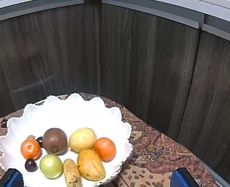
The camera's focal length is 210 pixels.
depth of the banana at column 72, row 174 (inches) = 14.1
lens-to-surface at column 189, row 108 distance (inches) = 19.1
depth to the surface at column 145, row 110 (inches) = 24.6
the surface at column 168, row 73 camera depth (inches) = 19.7
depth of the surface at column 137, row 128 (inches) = 20.7
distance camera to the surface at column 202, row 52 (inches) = 16.0
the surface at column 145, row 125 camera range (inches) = 21.0
